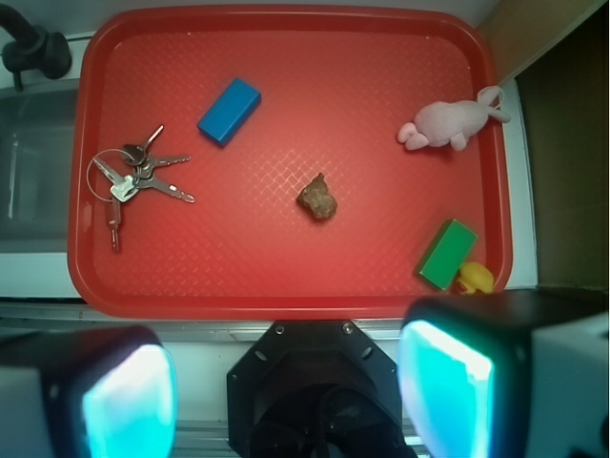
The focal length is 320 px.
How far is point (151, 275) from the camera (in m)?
0.290
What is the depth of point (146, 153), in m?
0.294
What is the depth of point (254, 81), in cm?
30.9
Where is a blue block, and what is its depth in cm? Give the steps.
Location: (229, 112)
Endpoints: (209, 137), (250, 86)
Size in the image = √((250 - 209)² + (137 - 86)²) = 65 px
Real size ≈ 6.3 cm
Distance from the camera = focal length · real size / size in the image = 320 · 6.3 / 65 = 31.0 cm
